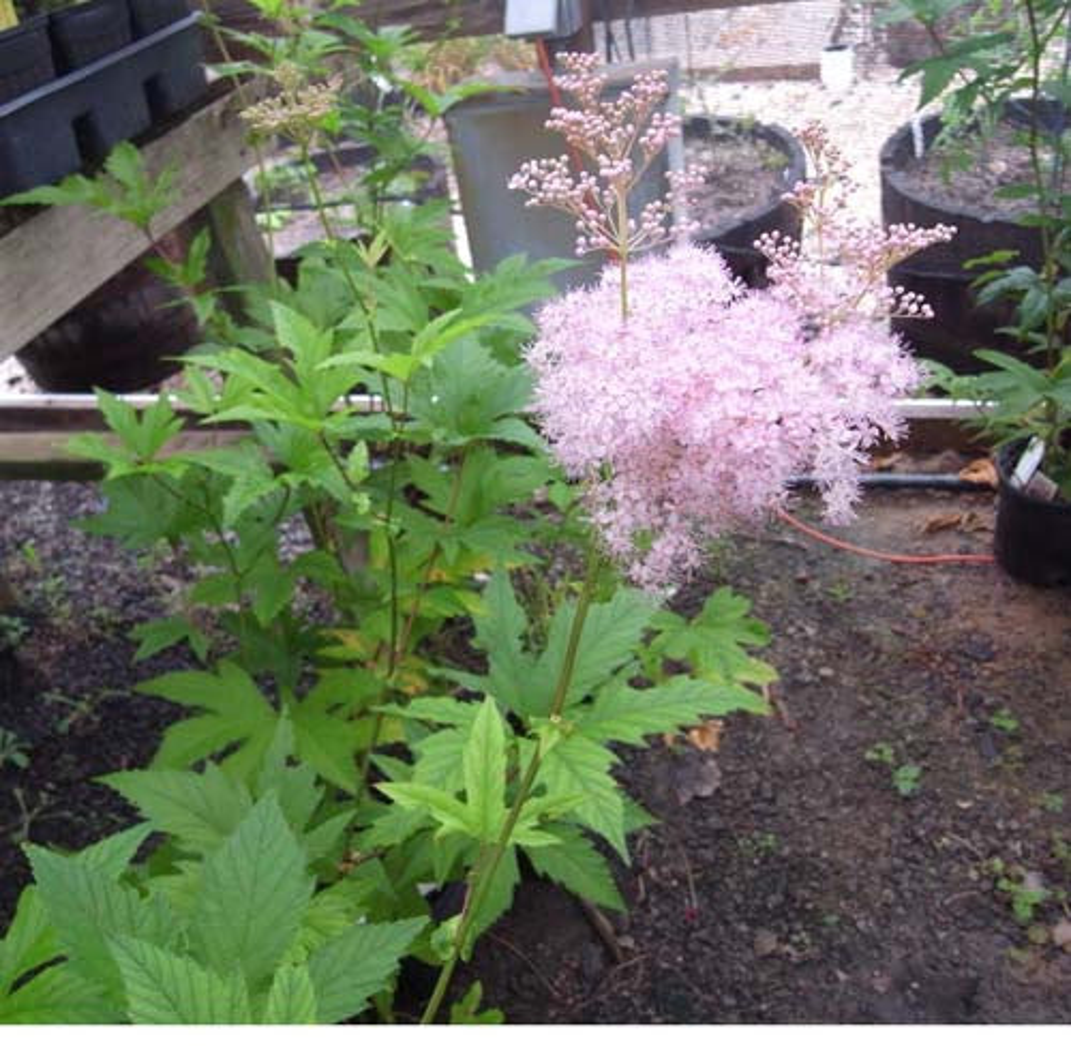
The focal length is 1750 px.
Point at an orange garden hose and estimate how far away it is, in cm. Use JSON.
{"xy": [881, 556], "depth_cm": 184.4}
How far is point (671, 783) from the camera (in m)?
1.623
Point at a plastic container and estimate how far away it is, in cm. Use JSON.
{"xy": [949, 260], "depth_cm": 210.4}
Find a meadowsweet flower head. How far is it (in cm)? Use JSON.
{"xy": [703, 406], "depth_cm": 99.0}
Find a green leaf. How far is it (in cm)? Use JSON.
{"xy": [253, 894], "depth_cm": 99.0}
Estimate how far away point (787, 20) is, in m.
1.878
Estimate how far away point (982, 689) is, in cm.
166.5
